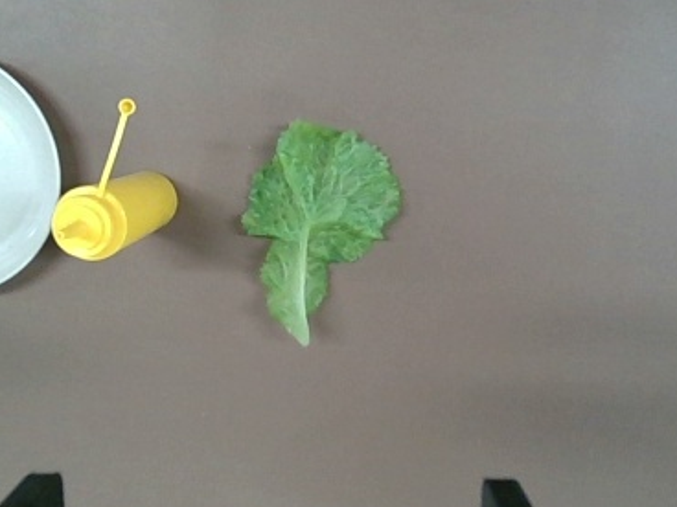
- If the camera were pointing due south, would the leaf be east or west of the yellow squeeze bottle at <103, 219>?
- west
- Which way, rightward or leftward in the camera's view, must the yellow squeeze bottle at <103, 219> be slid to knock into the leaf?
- rightward
